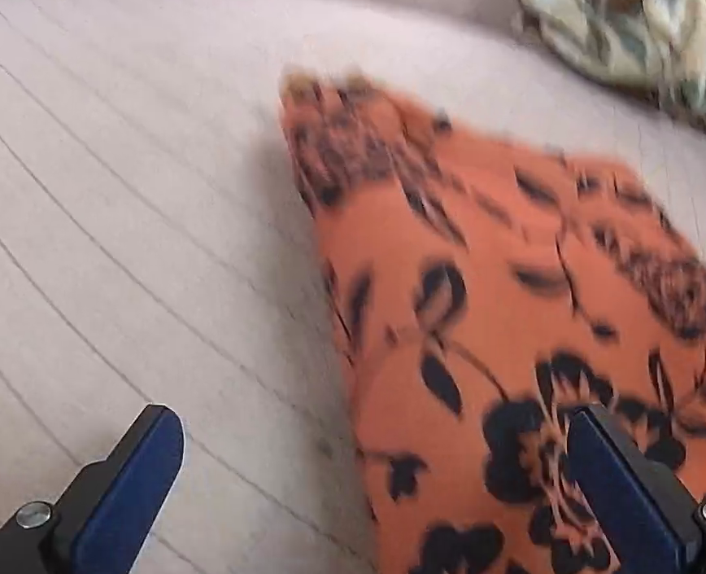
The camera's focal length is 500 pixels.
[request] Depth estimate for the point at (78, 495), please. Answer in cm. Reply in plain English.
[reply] 7.5 cm.
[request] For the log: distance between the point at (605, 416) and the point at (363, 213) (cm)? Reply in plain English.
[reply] About 10.6 cm, straight-line.
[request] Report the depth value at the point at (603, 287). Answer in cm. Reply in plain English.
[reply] It's roughly 18.2 cm from the lens.
